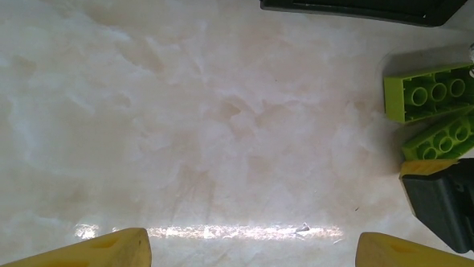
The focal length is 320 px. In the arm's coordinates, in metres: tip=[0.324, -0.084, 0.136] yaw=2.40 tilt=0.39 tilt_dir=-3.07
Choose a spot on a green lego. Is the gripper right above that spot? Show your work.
Green lego: at (416, 96)
Going straight down, the gripper lands at: (203, 151)
Error right in the image ≈ 0.150 m
Error up in the image ≈ 0.037 m
Image right, in the arm's axes = (cos(yaw), sin(yaw)) = (cos(2.40), sin(2.40)) = (-0.737, 0.675)
Image up, in the arm's axes = (-sin(yaw), cos(yaw)) = (-0.675, -0.737)
Move = error right × image right + error up × image up = 0.150 × (-0.737, 0.675) + 0.037 × (-0.675, -0.737) = (-0.136, 0.074) m
Target = tip + move = (0.324, -0.084) + (-0.136, 0.074) = (0.188, -0.010) m
Distance to move = √((-0.136)² + 0.074²) = 0.155 m
Lined up (within 0.02 m)? 0.155 ≥ 0.02, so no
